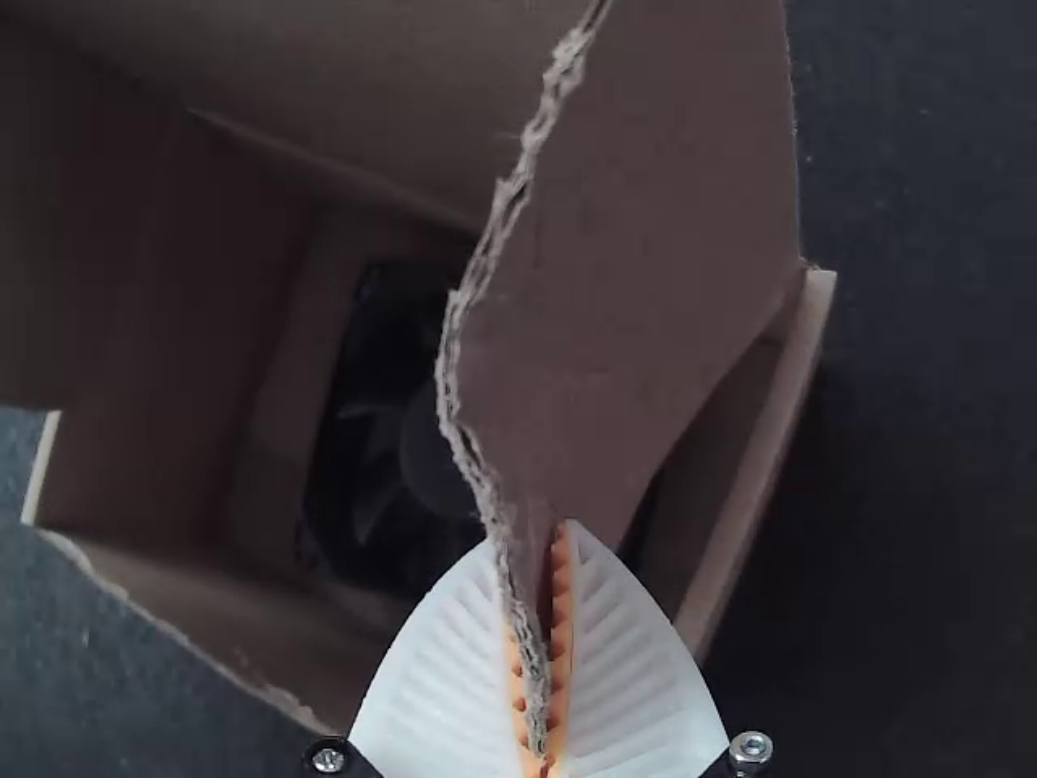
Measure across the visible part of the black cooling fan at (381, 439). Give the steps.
Actual span ~ 9.1 cm
Opposite edges: (360, 285), (404, 599)
Span in the image = sqrt((404 - 360)**2 + (599 - 285)**2) = 317 px
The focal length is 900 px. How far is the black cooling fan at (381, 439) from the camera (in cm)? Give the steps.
Depth = focal length * actual span / span in the image = 900 * 9.1 / 317 = 25.8 cm
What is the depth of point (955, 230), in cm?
23.8
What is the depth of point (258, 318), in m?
0.279
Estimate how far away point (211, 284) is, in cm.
25.4
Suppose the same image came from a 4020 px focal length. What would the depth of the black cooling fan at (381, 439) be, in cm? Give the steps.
Depth = focal length * actual span / span in the image = 4020 * 9.1 / 317 = 115.4 cm
